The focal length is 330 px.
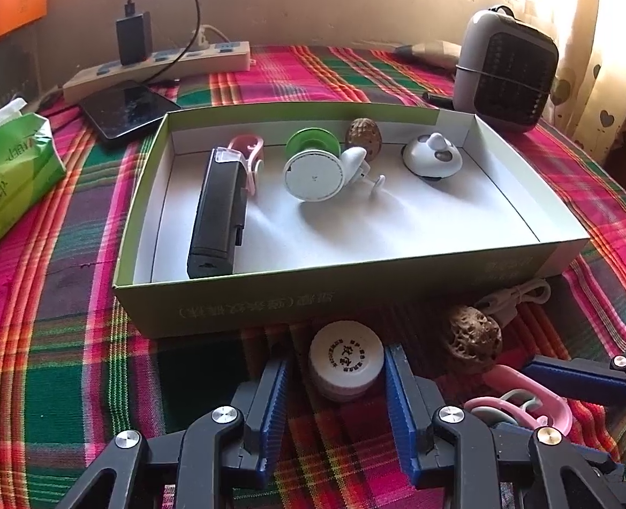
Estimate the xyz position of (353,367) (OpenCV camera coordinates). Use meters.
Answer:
(0.014, 0.040, 0.111)

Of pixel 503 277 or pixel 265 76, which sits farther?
pixel 265 76

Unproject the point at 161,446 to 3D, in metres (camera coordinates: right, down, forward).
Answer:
(-0.041, 0.049, 0.069)

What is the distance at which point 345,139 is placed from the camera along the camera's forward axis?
235 mm

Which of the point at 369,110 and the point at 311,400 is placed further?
the point at 369,110

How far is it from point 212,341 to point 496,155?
234mm

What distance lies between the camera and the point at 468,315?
0.12 metres

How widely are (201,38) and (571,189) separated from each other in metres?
0.47

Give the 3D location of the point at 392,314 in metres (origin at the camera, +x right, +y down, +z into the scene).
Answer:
(0.036, 0.027, 0.144)

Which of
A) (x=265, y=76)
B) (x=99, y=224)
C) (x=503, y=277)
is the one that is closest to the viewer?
(x=503, y=277)

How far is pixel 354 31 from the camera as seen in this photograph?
496 mm

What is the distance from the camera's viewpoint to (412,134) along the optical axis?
0.24 meters

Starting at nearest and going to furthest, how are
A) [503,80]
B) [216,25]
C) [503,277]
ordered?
[503,277], [503,80], [216,25]

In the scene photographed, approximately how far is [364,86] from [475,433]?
0.37 meters

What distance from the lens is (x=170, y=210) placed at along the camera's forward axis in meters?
0.18

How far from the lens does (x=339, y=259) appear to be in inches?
6.44

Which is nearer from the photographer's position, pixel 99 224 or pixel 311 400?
pixel 311 400

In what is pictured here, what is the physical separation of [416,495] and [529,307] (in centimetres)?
11.8

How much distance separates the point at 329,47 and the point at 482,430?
55.7cm

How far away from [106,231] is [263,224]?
9.6 cm

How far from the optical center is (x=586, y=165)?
314mm

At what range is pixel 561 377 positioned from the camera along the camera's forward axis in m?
0.10

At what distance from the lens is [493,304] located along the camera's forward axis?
134 millimetres
